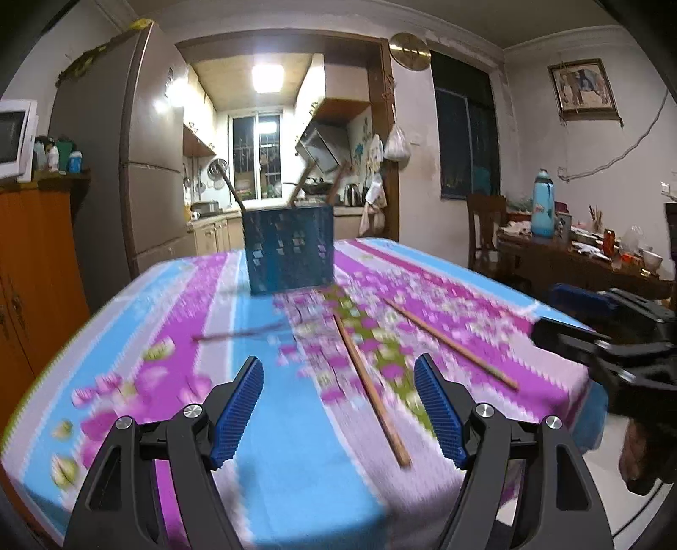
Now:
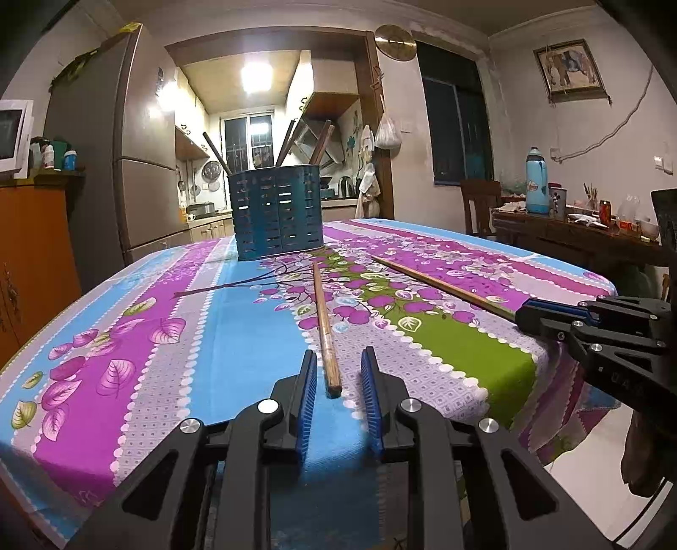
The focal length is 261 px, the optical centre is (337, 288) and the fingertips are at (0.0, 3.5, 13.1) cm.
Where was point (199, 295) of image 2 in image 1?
[219, 346]
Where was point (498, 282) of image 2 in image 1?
[498, 348]
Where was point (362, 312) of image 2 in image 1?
[376, 386]
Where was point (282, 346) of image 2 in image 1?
[313, 427]
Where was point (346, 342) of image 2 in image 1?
[364, 421]
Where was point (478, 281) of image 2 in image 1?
[480, 347]
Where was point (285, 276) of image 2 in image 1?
[301, 326]
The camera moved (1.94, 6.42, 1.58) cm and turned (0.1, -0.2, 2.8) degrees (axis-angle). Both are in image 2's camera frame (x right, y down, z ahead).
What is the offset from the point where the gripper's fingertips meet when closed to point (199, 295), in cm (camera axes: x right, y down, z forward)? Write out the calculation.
In image 1: (219, 346)
Lens distortion: too large to triangulate
Depth ≈ 25.7 cm
Right of the camera ≈ -15.1 cm
Down from the camera ≈ 0.8 cm
Offset = (right, down, depth) − fingertips = (-15.1, 0.8, 25.7) − (0.0, 3.5, 13.1) = (-15.1, -2.7, 12.6) cm
Is that point where the fingertips would close? no
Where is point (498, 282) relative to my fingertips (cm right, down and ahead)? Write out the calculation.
In image 1: (498, 348)
Lens distortion: too large to triangulate
Depth ≈ 23.0 cm
Right of the camera ≈ 16.5 cm
Down from the camera ≈ -0.6 cm
Offset = (right, down, depth) − fingertips = (16.5, -0.6, 23.0) − (0.0, 3.5, 13.1) = (16.5, -4.1, 9.9) cm
Is that point where the fingertips would close? no
